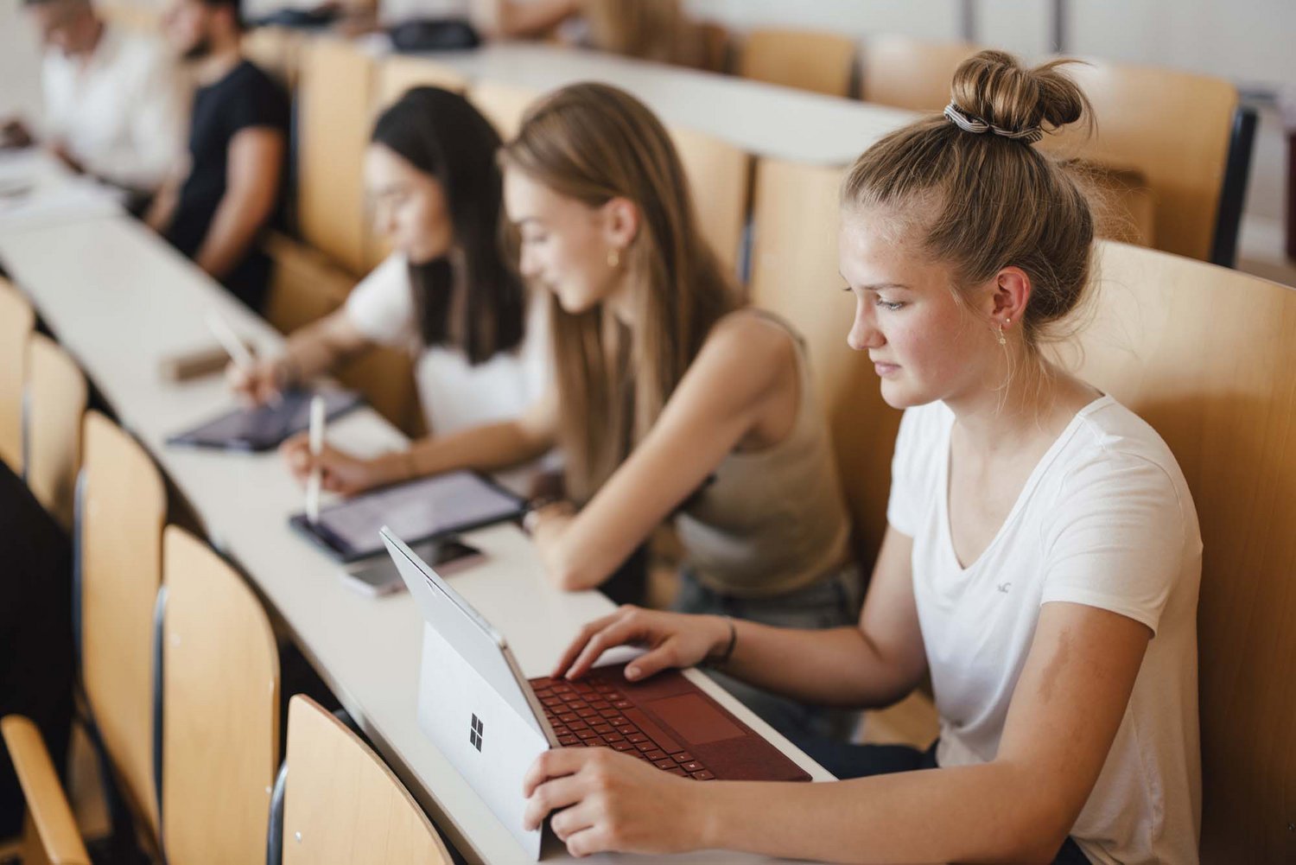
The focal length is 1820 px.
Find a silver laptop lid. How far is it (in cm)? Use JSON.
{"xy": [466, 632], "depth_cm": 142.0}
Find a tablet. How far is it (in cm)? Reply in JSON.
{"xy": [411, 512], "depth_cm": 202.6}
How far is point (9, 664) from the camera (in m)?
1.97
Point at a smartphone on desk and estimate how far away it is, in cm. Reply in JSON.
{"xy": [390, 577], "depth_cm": 186.8}
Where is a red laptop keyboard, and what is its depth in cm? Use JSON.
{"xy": [611, 724], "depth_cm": 154.9}
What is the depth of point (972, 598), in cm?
160.7
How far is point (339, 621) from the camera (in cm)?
180.1
